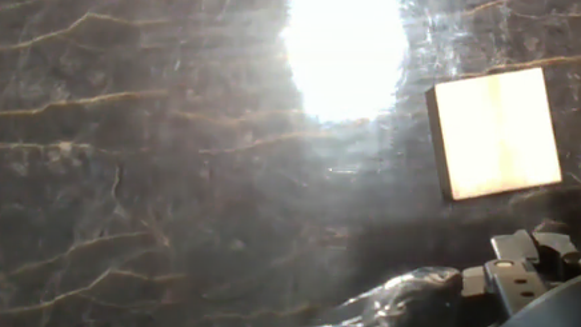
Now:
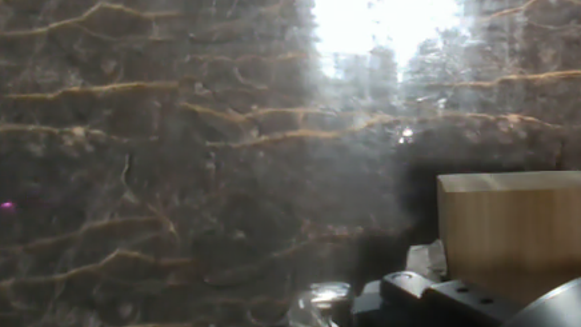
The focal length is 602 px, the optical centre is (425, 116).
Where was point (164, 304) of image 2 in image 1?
[159, 324]
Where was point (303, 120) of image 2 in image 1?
[297, 122]
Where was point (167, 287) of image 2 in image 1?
[161, 305]
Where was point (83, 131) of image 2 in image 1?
[70, 146]
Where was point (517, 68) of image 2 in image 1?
[505, 58]
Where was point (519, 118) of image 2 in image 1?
hidden
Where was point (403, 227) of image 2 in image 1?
[404, 223]
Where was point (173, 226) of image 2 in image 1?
[167, 240]
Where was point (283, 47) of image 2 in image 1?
[274, 49]
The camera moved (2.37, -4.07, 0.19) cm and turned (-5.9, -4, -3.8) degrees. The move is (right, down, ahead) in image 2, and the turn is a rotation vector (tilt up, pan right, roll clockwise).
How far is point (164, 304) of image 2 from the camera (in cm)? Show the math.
In image 1: (159, 324)
Lens distortion: small
With the camera's turn undone = (159, 324) rotated by (5.9, 4, 3.8) degrees = (204, 237)
Disparity in y = 237 - 304 = -67 px
Pixels from centre = 237 - 116 = 121 px
Depth = (focal length · move down - pixels from centre · move ahead) / disparity = (602 · (-4.07) - 121 · 0.19) / (-67) = (-2450.14 - 22.99) / (-67) = -2473.13 / (-67) = 36.9 cm
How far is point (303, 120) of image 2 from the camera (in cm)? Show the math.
In image 1: (297, 122)
Lens distortion: small
With the camera's turn undone = (297, 122) rotated by (5.9, 4, 3.8) degrees = (342, 53)
Disparity in y = 53 - 120 = -67 px
Pixels from centre = 53 - 116 = -63 px
Depth = (focal length · move down - pixels from centre · move ahead) / disparity = (602 · (-4.07) - (-63) · 0.19) / (-67) = (-2450.14 - (-11.97)) / (-67) = -2438.17 / (-67) = 36.4 cm
